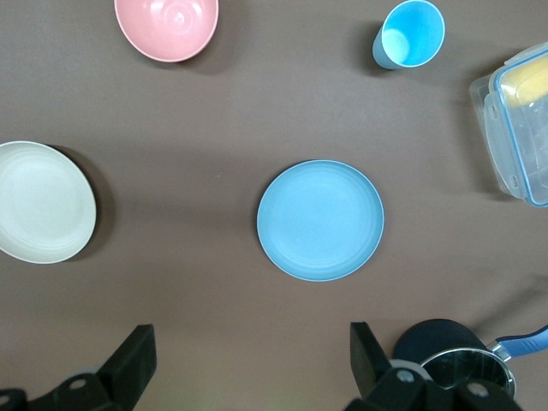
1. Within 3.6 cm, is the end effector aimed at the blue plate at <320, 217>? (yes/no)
No
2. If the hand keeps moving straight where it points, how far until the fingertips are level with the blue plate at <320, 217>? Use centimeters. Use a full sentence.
Moving straight along its axis, the tool tip reaches the level of the blue plate at <320, 217> after 38.1 cm.
